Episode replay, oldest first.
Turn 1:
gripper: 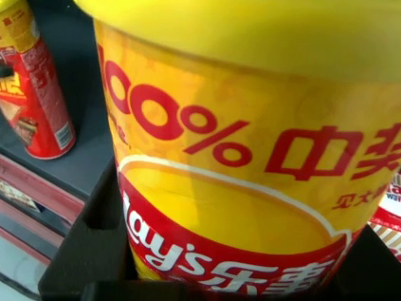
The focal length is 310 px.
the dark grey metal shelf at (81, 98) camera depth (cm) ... 48.8
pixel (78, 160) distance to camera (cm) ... 41.0
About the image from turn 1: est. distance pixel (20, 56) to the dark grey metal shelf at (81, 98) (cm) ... 21.0
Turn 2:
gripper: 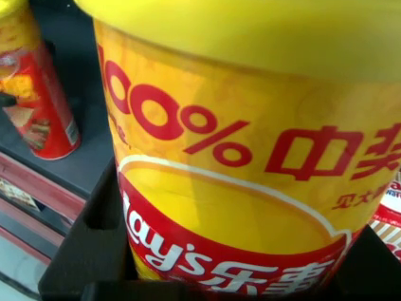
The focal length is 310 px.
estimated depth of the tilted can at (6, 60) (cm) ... 27.3
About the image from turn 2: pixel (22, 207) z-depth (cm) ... 83.6
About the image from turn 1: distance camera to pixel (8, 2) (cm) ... 24.3
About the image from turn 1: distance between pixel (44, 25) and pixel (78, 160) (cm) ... 34.2
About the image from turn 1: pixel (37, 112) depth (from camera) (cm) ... 33.5
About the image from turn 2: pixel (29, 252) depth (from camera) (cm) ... 122.2
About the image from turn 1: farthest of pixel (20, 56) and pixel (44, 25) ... pixel (44, 25)
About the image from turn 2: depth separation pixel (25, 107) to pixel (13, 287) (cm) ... 90.6
